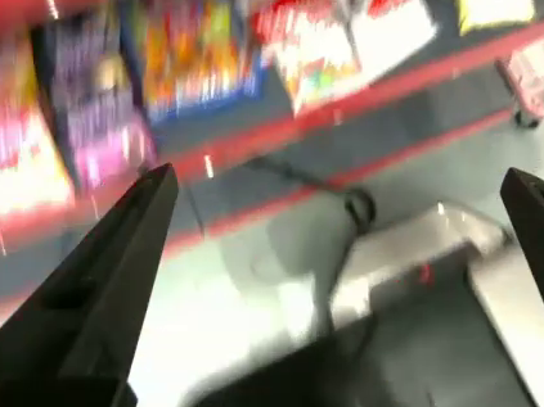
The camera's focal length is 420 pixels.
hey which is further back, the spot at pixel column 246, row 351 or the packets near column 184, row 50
My answer is the spot at pixel column 246, row 351.
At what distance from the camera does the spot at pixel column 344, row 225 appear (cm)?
It's 108.4 cm away.
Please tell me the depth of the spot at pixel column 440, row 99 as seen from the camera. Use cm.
It's roughly 104.1 cm from the lens.
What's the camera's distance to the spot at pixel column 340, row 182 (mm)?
It's about 1062 mm away.
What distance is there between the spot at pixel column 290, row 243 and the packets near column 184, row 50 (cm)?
Somewhere around 59.8 cm.
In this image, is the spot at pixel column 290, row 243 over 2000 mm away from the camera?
No.
